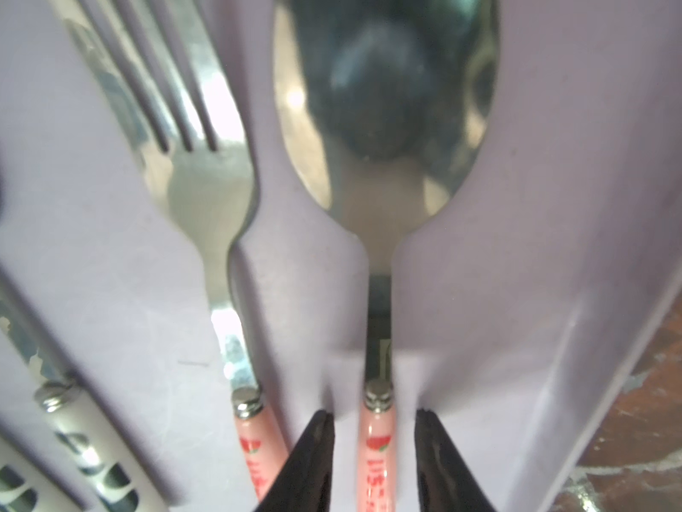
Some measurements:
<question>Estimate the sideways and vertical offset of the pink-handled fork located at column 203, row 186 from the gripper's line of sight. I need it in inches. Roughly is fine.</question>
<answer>Left 1 inch, up 3 inches.</answer>
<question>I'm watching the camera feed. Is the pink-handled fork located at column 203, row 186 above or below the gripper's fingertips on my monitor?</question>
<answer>The pink-handled fork located at column 203, row 186 appears above the gripper's fingertips in the image.</answer>
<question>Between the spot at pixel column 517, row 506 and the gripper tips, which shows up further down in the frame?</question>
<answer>The spot at pixel column 517, row 506 is further down in the frame.</answer>
